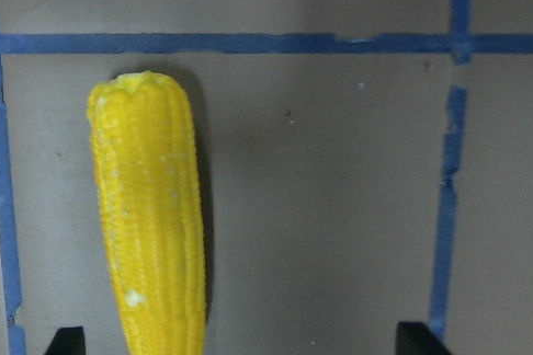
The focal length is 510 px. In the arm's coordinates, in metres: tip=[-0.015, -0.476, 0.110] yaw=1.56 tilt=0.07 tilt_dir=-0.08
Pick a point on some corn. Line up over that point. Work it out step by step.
Corn: at (144, 150)
Spot straight below the gripper: (222, 219)
Gap right in the image ~ -0.037 m
Gap up in the image ~ 0.048 m
Image right, in the arm's axes = (cos(yaw), sin(yaw)) = (cos(1.56), sin(1.56)) = (0.011, 1.000)
Image up, in the arm's axes = (-sin(yaw), cos(yaw)) = (-1.000, 0.011)
Move = gap right * image right + gap up * image up = -0.037 * (0.011, 1.000) + 0.048 * (-1.000, 0.011) = (-0.048, -0.036) m
New position = tip + move = (-0.015, -0.476) + (-0.048, -0.036) = (-0.063, -0.512) m
Length of the move = sqrt((-0.048)**2 + (-0.036)**2) = 0.060 m
Lined up before moving (within 0.02 m)? 0.060 >= 0.02, so no
